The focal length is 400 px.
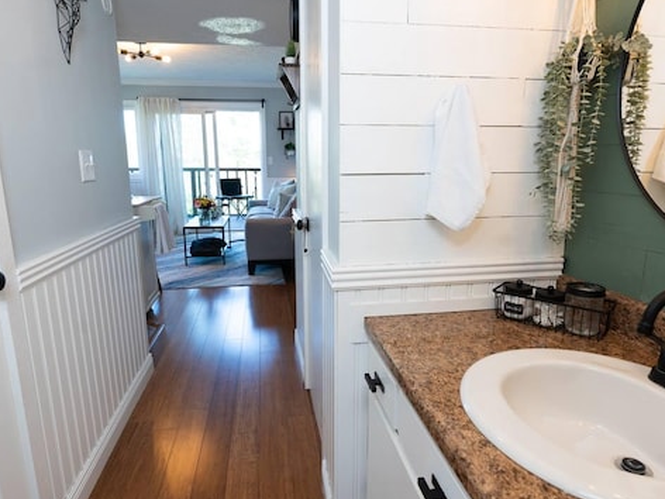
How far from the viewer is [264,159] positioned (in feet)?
22.7

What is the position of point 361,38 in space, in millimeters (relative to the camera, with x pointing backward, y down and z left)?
(-1000, -529, -72)

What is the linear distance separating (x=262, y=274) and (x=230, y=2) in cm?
281

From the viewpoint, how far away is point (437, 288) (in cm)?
117

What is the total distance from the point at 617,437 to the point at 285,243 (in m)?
3.81

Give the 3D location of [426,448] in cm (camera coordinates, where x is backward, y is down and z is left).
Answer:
(-75, 37, -17)

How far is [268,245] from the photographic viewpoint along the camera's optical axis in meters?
4.44

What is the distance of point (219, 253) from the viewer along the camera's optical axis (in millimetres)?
5071

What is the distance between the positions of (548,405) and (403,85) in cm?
82

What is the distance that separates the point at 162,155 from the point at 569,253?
6.50m

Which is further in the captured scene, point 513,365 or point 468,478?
point 513,365

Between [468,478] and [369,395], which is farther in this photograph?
[369,395]

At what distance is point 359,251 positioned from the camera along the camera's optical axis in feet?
3.68

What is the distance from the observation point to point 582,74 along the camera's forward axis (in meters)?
0.99

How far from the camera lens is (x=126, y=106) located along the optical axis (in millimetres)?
6360

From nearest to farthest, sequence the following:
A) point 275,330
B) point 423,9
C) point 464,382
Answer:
point 464,382 < point 423,9 < point 275,330

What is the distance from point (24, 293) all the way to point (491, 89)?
1453 mm

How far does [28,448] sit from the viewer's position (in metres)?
1.19

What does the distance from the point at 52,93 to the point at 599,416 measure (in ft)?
6.06

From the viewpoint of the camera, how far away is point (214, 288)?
13.5 ft

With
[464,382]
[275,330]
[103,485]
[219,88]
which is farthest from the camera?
[219,88]

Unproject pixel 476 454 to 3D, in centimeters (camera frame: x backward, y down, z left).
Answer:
(-60, 30, -21)

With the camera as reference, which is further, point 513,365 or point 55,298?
point 55,298
